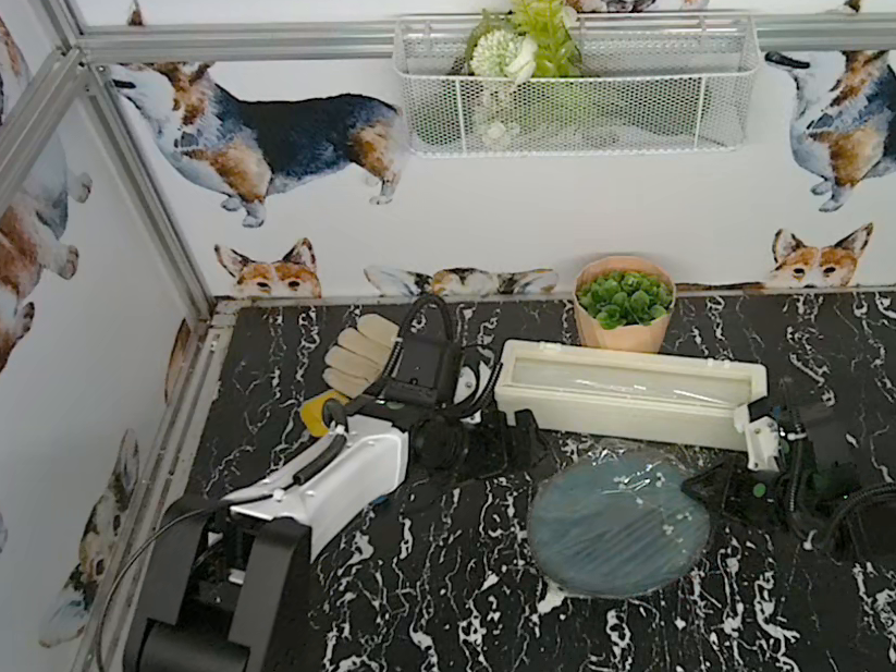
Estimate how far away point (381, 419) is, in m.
0.69
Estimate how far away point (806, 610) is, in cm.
92.8
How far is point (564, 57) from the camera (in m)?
0.86
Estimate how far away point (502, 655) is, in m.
0.89
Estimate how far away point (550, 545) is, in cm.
95.1
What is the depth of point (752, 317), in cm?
122.7
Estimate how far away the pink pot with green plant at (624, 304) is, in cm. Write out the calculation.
Opposite edges: (575, 304), (672, 304)
True size ≈ 12.5 cm
Size in pixels = 672 - 575 = 97 px
Focal length ≈ 810 px
Depth = focal length × true size / size in pixels = 810 × 12.5 / 97 = 104.4 cm
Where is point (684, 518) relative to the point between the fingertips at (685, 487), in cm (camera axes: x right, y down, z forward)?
-0.6, 3.3, -2.8
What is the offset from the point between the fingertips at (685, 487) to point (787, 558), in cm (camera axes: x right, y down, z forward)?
11.7, 8.0, -2.5
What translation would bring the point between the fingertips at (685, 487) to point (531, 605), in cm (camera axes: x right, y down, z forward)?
-18.5, 12.6, -5.7
